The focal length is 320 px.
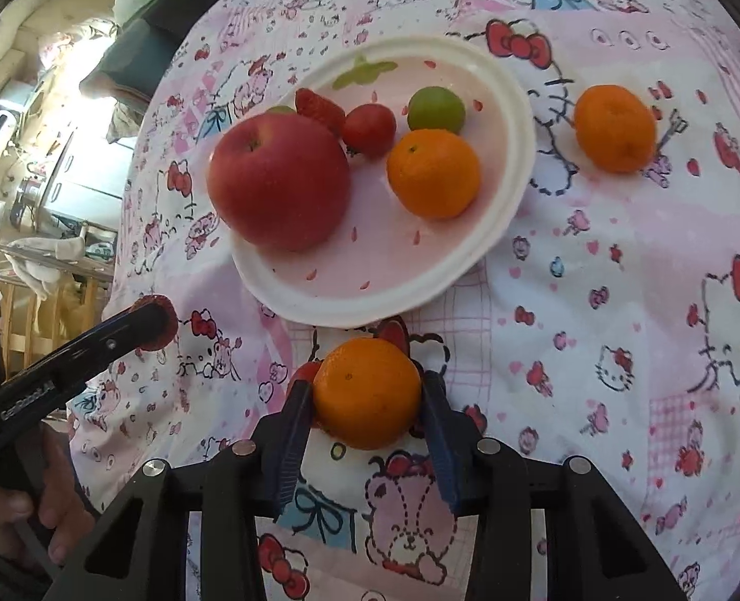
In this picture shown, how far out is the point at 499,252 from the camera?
0.425 feet

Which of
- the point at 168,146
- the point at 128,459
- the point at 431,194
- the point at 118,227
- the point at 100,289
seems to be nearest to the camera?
the point at 431,194

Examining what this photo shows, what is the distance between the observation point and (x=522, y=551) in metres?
0.039

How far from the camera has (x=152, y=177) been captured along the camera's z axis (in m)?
0.291

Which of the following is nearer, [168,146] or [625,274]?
[625,274]

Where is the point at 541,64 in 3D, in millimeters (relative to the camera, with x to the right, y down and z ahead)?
(98, -136, 121)

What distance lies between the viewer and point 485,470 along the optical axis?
67 mm

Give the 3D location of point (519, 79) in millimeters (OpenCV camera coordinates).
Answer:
(85, -125, 131)

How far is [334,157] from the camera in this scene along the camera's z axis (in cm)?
15.7

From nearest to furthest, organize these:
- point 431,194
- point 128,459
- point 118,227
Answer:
1. point 431,194
2. point 128,459
3. point 118,227

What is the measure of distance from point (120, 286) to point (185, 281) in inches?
6.99

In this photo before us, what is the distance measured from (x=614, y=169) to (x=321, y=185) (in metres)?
0.146

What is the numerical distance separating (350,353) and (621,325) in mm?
110

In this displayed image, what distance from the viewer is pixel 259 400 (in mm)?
184

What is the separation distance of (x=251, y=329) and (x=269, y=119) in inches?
5.26

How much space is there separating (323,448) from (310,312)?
6.8 cm

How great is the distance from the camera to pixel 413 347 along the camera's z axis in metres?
0.142

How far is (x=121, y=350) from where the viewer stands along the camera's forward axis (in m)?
0.120

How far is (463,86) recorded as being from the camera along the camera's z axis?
147 mm

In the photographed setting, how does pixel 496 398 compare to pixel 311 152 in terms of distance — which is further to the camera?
pixel 311 152

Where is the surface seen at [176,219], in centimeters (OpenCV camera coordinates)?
(-20.0, -8.6, 27.4)

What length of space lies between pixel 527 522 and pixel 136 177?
0.487 m

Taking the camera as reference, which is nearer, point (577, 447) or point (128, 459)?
point (577, 447)
